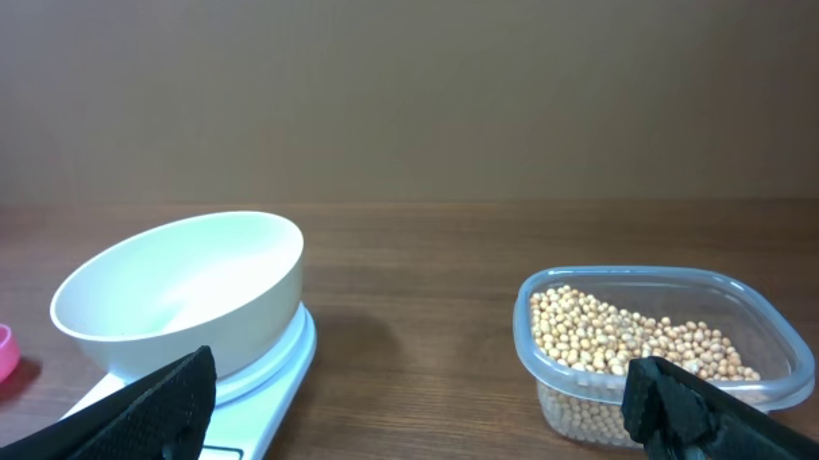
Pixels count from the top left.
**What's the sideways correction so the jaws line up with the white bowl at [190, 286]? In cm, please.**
21.1 cm to the left

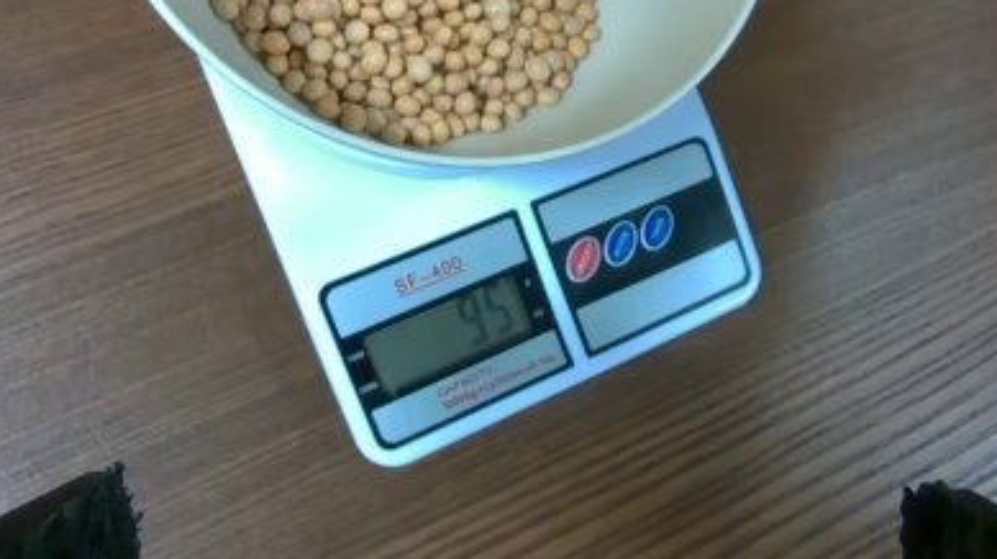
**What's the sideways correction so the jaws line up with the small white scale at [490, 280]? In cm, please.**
1.6 cm to the left

